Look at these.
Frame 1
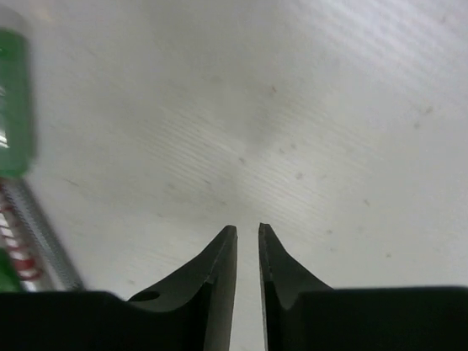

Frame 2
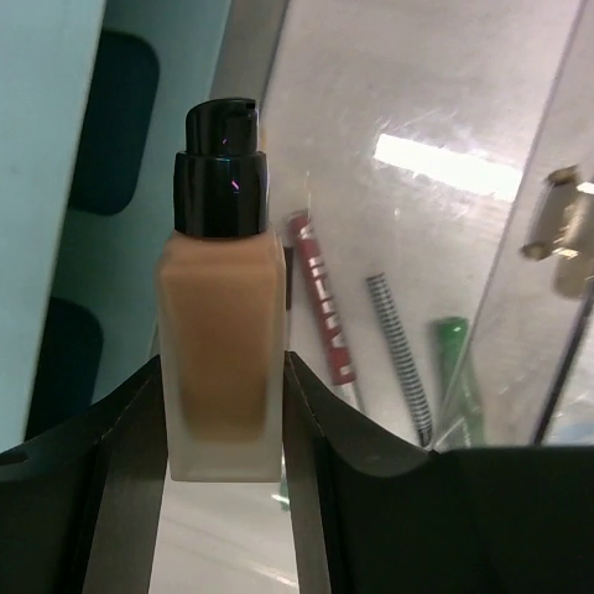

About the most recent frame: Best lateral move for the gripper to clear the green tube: left.
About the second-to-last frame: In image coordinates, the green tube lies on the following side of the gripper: left.
